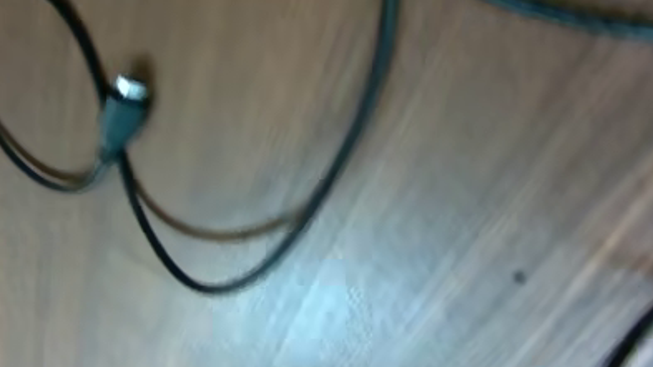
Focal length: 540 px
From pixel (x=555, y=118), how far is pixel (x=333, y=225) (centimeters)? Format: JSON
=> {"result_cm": 10.1}
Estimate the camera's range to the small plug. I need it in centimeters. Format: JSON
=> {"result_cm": 25.9}
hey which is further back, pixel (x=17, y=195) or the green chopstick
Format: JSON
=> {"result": null}
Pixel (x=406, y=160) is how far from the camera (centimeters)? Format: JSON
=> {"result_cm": 22.4}
